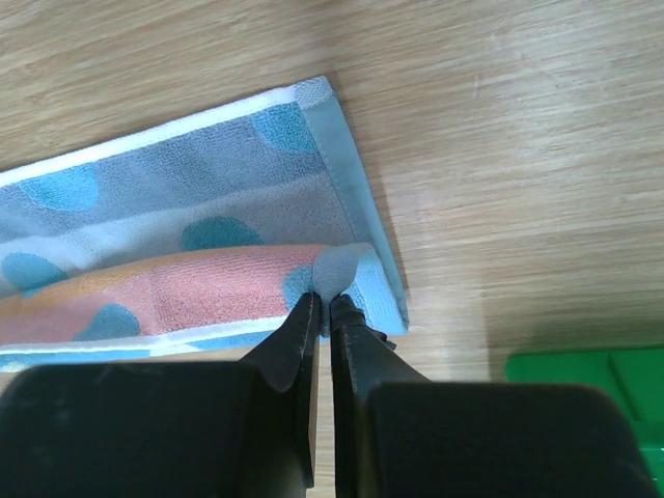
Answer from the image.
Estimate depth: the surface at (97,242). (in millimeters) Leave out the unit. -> 224
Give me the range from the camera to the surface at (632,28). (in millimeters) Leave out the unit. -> 131
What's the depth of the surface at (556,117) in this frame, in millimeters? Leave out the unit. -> 151
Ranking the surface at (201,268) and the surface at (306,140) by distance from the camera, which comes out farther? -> surface at (201,268)
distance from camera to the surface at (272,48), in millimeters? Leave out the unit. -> 152
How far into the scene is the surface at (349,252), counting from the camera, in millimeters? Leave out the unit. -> 167
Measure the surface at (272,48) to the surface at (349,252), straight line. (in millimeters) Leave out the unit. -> 84
